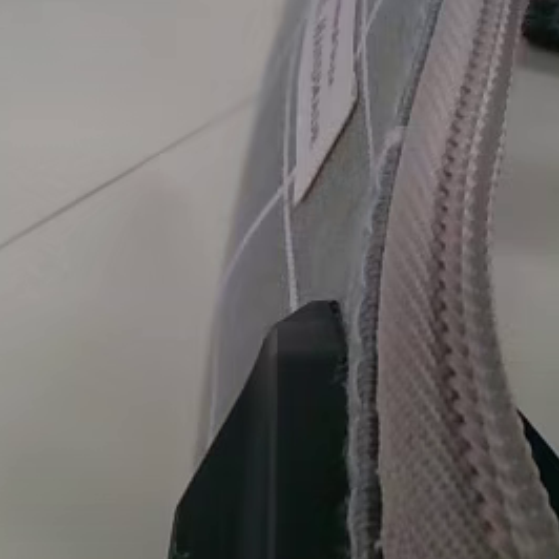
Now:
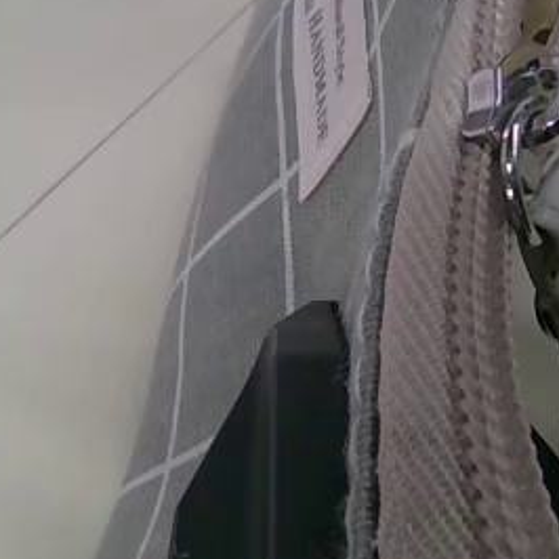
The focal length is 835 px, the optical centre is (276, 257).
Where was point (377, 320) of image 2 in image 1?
on the gripper
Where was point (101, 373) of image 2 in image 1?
[119, 362]
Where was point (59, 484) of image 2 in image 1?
[73, 447]
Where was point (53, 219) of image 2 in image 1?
[79, 223]
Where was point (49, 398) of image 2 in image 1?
[65, 375]
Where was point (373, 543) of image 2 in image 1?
on the gripper
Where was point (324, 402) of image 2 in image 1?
on the gripper
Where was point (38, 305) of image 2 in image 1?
[59, 295]
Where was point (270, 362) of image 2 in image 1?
on the gripper
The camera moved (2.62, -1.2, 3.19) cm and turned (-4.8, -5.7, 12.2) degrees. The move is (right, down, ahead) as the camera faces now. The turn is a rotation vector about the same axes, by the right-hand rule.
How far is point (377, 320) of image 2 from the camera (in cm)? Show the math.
Same point in image 1: it moves with the camera, so can't triangulate
Depth by eye ≈ 7.2 cm
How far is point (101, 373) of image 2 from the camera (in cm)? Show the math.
Same point in image 1: (119, 362)
Lens distortion: small
Corrected for the turn = (119, 362) rotated by (4.8, 5.7, -12.2) degrees = (222, 313)
Shift in x = 222 - 101 = 121 px
Pixels from centre = 222 - 276 = -54 px
Depth = (focal length × move right - pixels from centre × move ahead) / shift = (835 × 2.62 - (-54) × 3.19) / 121 = (2187.7 - (-172.26)) / 121 = 2359.96 / 121 = 19.5 cm
